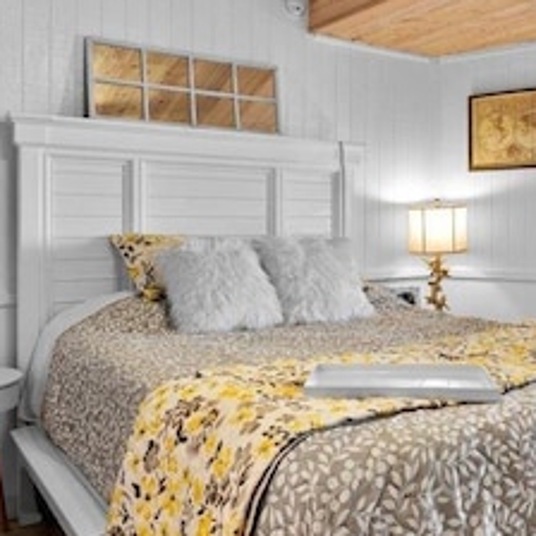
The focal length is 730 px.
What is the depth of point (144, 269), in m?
3.01
